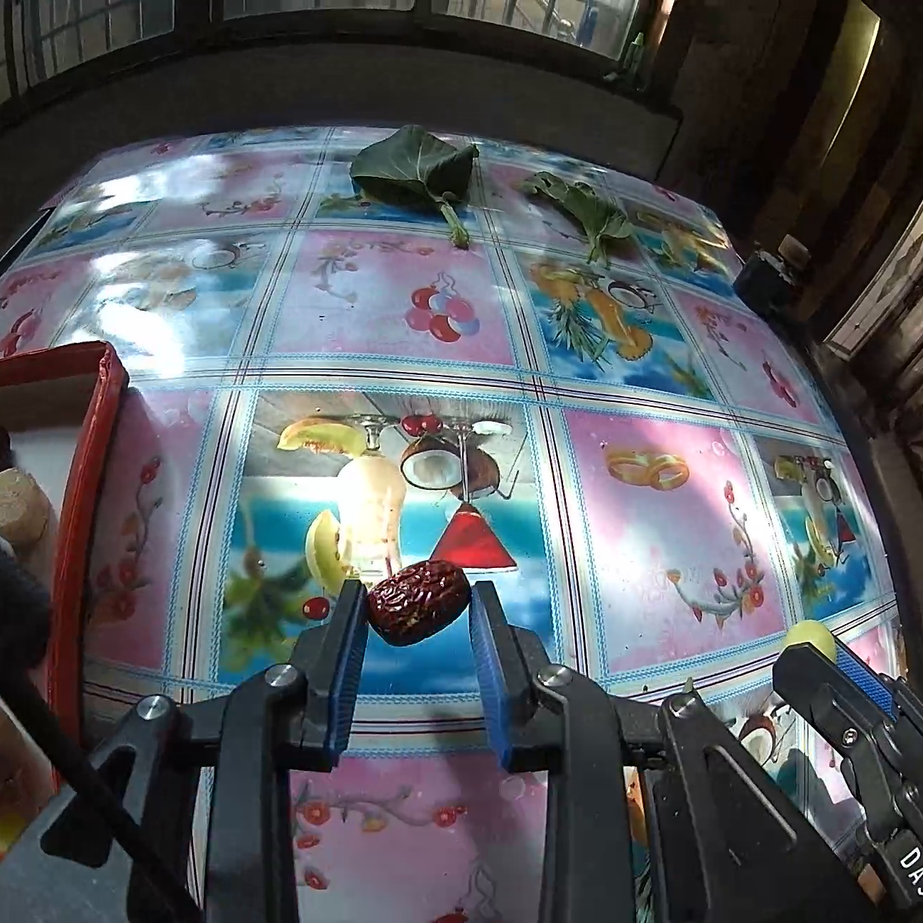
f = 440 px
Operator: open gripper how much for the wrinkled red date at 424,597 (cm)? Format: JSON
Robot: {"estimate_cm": 2.0}
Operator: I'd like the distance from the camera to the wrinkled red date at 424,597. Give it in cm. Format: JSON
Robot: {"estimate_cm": 11.2}
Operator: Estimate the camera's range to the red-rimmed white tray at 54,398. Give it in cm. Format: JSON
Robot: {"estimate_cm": 16.5}
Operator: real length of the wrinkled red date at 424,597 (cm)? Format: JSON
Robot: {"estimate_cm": 2.9}
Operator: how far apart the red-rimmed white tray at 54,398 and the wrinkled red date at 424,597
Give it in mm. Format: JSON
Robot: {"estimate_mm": 210}
